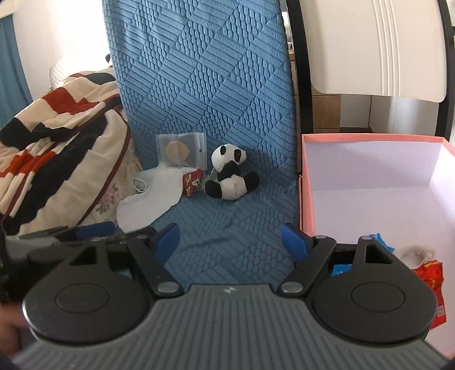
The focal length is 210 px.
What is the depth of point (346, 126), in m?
1.181
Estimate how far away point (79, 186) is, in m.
0.319
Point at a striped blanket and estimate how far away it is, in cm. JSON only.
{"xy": [64, 148], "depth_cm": 34.9}
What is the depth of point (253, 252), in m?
0.299
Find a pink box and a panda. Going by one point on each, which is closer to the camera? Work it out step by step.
Pink box: at (391, 185), depth ≈ 32.9 cm
Panda: at (233, 185), depth ≈ 37.9 cm
Depths: 32.9 < 37.9
Closer: pink box
